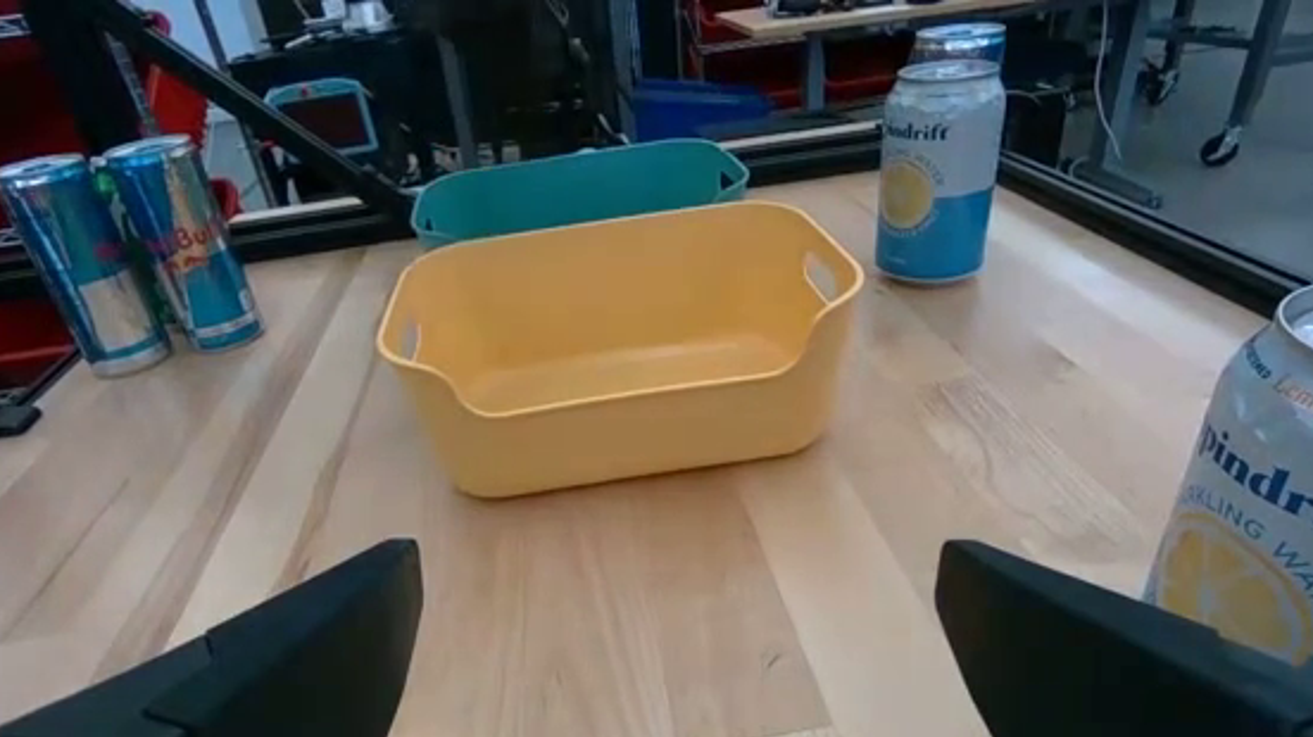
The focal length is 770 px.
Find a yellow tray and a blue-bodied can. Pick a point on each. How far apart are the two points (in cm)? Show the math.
Yellow tray: pixel (614, 348), depth ~ 43.6 cm
Blue-bodied can: pixel (48, 193), depth ~ 46.0 cm
Offset in the image plane ~ 35.5 cm
Depth offset = 46.0 - 43.6 = 2.4 cm
Straight-line distance = sqrt(offset in the image plane**2 + depth offset**2) = sqrt(35.5**2 + 2.4**2) = 35.6 cm
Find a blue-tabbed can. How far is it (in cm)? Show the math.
Pixel: (155, 167)
Edge pixels: (154, 258), (222, 224)
Span in pixels = sqrt((222 - 154)**2 + (258 - 224)**2) = 76 px
Physical span ~ 4.7 cm
Depth = focal length * physical span / span in pixels = 770 * 4.7 / 76 = 47.6 cm
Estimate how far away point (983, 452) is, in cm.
33.9
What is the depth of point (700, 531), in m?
0.317
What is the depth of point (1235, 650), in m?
0.074
